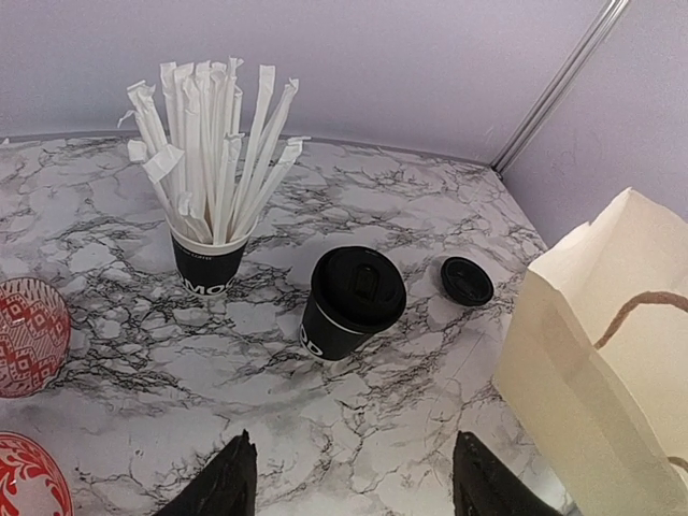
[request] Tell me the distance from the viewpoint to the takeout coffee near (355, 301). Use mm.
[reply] Around 296 millimetres.
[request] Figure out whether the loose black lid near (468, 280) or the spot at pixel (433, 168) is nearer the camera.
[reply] The loose black lid near (468, 280).
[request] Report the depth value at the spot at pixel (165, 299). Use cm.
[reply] Around 35.8 centimetres.
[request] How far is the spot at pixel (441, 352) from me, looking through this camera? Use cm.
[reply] Around 45.1 centimetres.
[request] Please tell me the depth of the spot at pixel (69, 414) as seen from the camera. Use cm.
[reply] Around 24.7 centimetres.
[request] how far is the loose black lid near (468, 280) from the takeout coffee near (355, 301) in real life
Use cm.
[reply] Around 30.0 centimetres.
